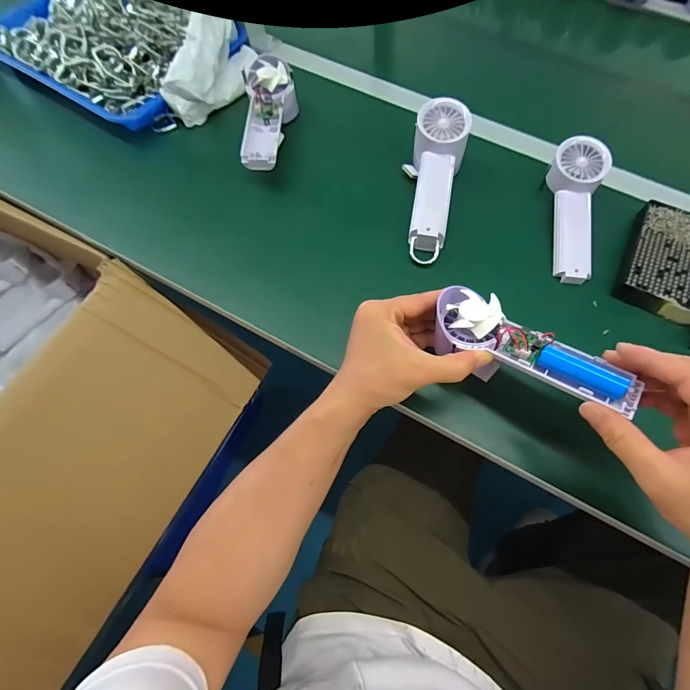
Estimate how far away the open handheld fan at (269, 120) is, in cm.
46.3
